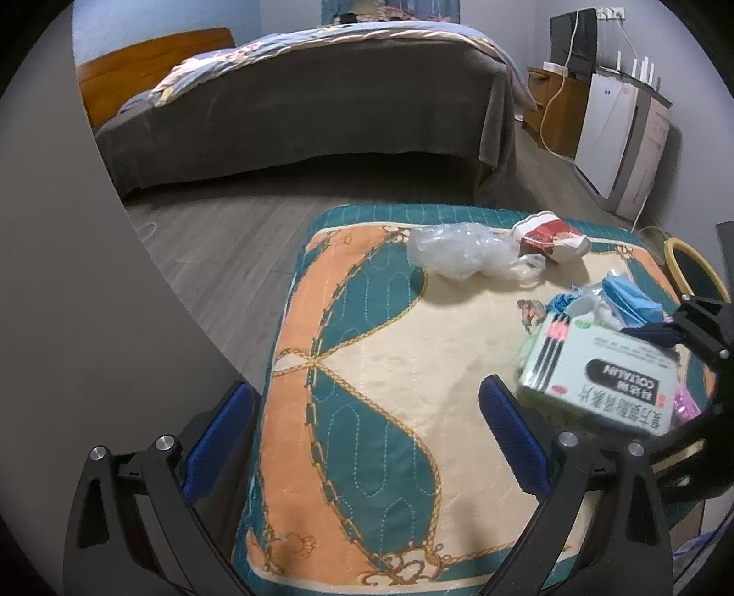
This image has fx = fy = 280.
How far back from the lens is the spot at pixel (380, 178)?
88.3 centimetres
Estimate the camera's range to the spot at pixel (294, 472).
15.7 centimetres
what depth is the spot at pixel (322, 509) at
14.0 centimetres
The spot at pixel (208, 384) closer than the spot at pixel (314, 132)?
Yes
